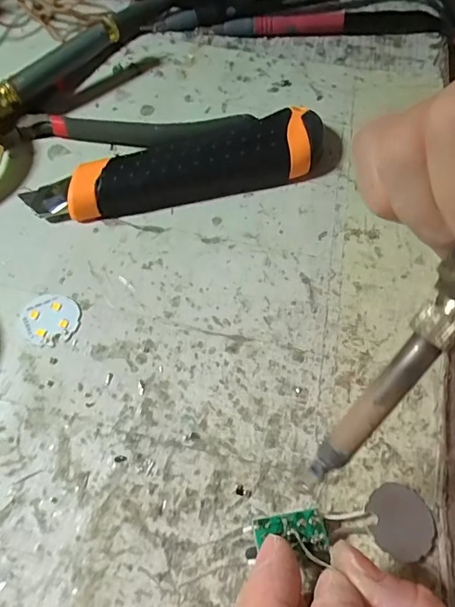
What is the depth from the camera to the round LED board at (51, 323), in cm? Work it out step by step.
Opposite edges: (21, 320), (80, 320)
Physical size across the line of sight ≈ 2.6 cm
Size in pixels = 80 − 21 = 59 px
Focal length ≈ 460 px
Depth = focal length × physical size / size in pixels = 460 × 2.6 / 59 = 20.3 cm
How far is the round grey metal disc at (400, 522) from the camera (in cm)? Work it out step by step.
Opposite edges: (400, 483), (400, 561)
Physical size across the line of sight ≈ 2.7 cm
Size in pixels = 561 − 483 = 78 px
Depth = focal length × physical size / size in pixels = 460 × 2.7 / 78 = 15.9 cm
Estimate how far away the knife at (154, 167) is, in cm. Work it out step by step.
Opposite edges: (31, 135), (323, 123)
Physical size across the line of sight ≈ 14.4 cm
Size in pixels = √((323 − 31)² + (135 − 123)²) = 292 px
Depth = focal length × physical size / size in pixels = 460 × 14.4 / 292 = 22.7 cm
